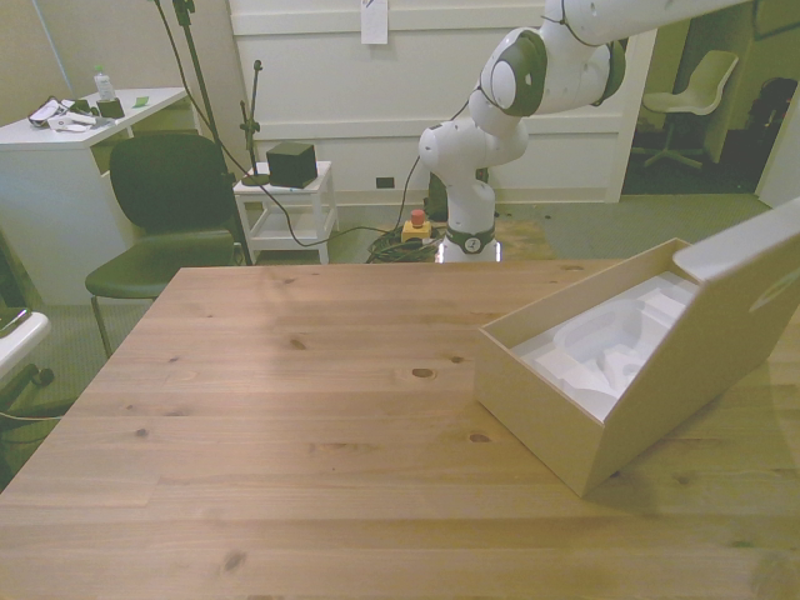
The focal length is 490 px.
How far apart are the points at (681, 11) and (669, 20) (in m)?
0.016
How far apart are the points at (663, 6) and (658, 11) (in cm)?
0.7
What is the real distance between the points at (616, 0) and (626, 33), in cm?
5.6
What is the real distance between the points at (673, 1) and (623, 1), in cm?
5.4
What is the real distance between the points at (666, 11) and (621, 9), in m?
0.050
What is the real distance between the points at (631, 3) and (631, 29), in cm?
4.2
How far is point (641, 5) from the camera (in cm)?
57.8
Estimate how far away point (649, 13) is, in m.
0.582
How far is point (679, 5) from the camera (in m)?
0.573
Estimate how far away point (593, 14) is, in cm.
62.7
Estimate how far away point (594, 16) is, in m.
0.629
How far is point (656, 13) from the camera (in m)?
0.581
